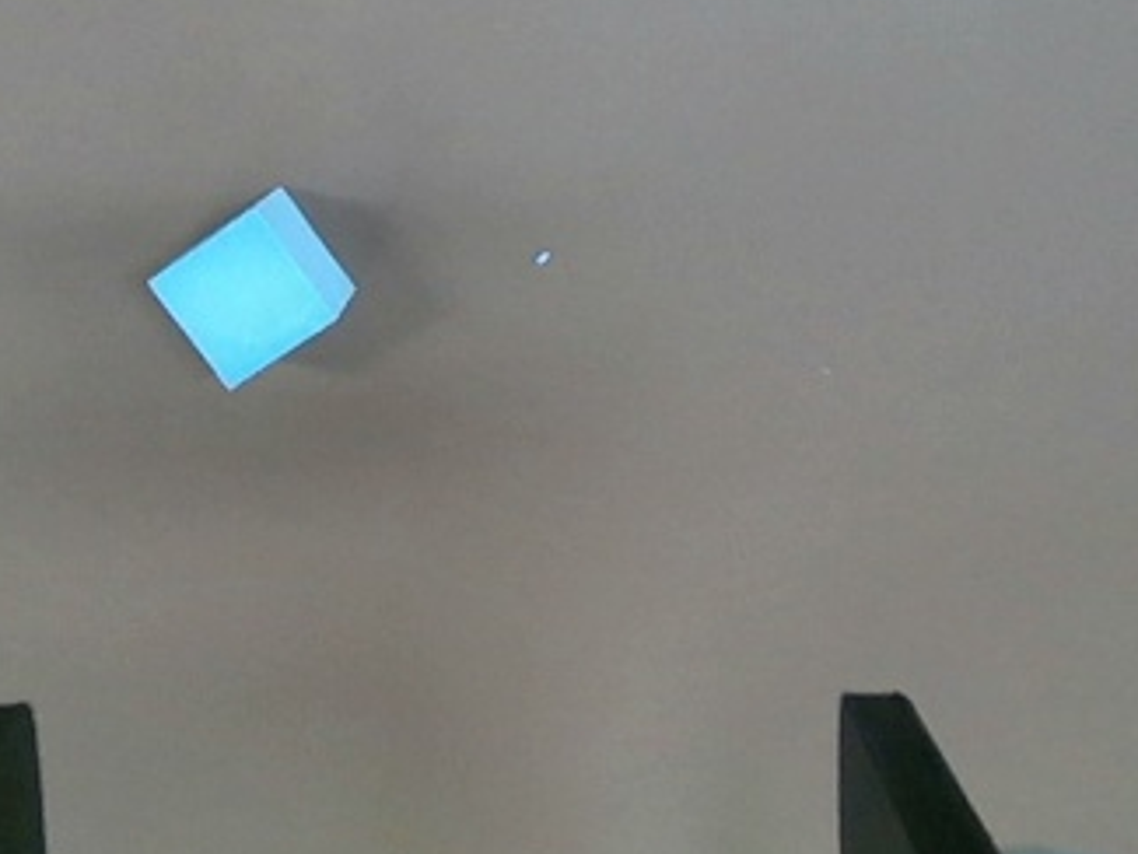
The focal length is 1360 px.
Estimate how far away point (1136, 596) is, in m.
0.666
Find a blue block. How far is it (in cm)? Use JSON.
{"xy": [260, 285], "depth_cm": 58.6}
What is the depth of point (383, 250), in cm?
64.2
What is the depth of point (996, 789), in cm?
68.6
